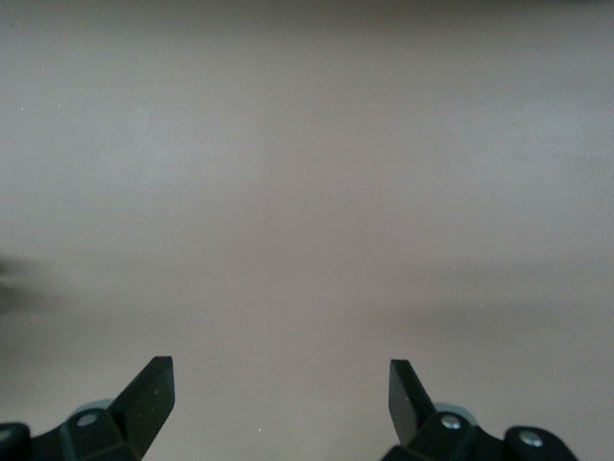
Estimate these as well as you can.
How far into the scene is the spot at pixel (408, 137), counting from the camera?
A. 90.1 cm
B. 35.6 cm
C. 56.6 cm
C
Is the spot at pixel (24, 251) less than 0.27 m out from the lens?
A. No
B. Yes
A
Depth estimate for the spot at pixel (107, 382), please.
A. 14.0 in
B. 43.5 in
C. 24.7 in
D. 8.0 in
C
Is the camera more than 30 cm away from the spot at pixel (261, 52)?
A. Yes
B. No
A
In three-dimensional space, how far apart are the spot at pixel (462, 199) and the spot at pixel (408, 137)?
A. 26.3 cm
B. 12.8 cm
B
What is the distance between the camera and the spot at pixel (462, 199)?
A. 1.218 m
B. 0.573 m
B
